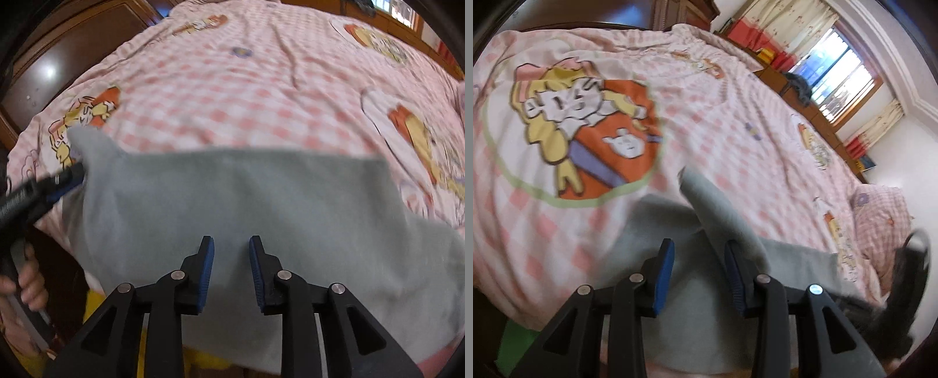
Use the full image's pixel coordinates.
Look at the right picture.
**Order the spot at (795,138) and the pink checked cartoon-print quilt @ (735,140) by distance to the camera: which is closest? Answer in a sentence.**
Looking at the spot at (795,138) and the pink checked cartoon-print quilt @ (735,140), what sits nearer the lens is the pink checked cartoon-print quilt @ (735,140).

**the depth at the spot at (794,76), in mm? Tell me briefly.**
The spot at (794,76) is at a depth of 1600 mm.

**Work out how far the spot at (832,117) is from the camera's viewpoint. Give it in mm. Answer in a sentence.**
Relative to the camera, the spot at (832,117) sits at a depth of 2128 mm.

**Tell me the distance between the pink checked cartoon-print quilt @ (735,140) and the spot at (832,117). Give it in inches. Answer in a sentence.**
Taking depth into account, the pink checked cartoon-print quilt @ (735,140) and the spot at (832,117) are 122.5 in apart.

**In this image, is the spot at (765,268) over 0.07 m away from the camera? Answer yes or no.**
Yes.

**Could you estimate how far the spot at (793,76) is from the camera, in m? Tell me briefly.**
The spot at (793,76) sits 1.610 m from the camera.

